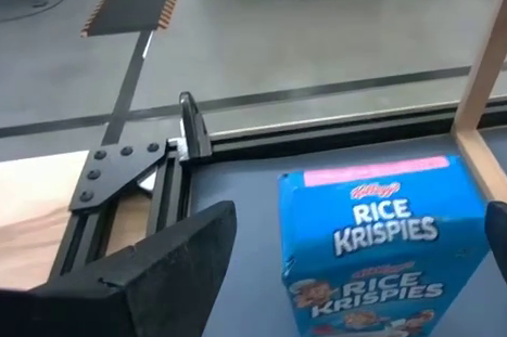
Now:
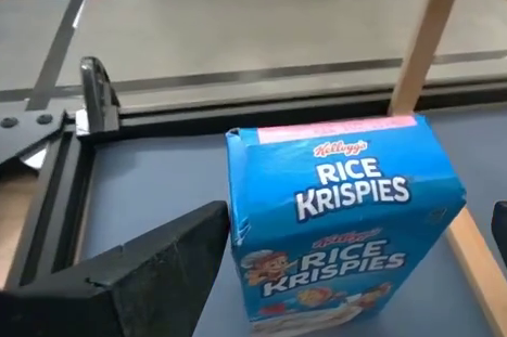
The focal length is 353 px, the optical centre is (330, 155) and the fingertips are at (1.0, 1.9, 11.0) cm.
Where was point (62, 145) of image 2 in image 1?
[167, 169]
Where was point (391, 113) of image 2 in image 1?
[454, 132]
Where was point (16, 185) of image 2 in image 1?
[133, 204]
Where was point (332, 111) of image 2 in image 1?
[393, 131]
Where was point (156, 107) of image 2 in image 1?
[240, 133]
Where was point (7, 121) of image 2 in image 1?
[125, 150]
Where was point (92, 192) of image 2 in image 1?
[192, 209]
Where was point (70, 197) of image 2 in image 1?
[177, 214]
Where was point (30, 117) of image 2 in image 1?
[142, 146]
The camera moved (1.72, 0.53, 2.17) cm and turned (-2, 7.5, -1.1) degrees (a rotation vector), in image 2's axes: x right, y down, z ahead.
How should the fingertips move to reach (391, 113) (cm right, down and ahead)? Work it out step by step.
In image 1: (454, 132)
Lens distortion: small, but the point shifts too little to triangulate reliably
Depth by eye ≈ 29.1 cm
Right of the camera = (x - centre x) * depth / focal length = (391 - 330) * 29.1 / 353 = 5.0 cm
Down from the camera = (y - centre y) * depth / focal length = (113 - 155) * 29.1 / 353 = -3.5 cm
From the fingertips = (right, down, depth) - fingertips = (5.0, -3.5, 29.1) - (1.0, 1.9, 11.0) = (4.0, -5.4, 18.1) cm
If I closed now, would that point be between the fingertips? no
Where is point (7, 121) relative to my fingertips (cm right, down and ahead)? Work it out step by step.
In image 1: (125, 150)
Lens distortion: small
With the camera's turn undone = (125, 150) rotated by (2, -7.5, 1.1) degrees = (58, 132)
Parallax in x = 58 - 7 = 51 px
Pixels from centre = 58 - 330 = -272 px
Depth = (focal length * move right - pixels from centre * move ahead) / parallax = (353 * 1.72 - (-272) * 2.17) / 51 = (607.16 - (-590.24)) / 51 = 1197.4 / 51 = 23.5 cm
Right of the camera ≈ -21.9 cm
Down from the camera ≈ -2.3 cm
From the fingertips = (right, down, depth) - fingertips = (-21.9, -2.3, 23.5) - (1.0, 1.9, 11.0) = (-22.9, -4.2, 12.5) cm
If I closed now, would that point be between the fingertips? no
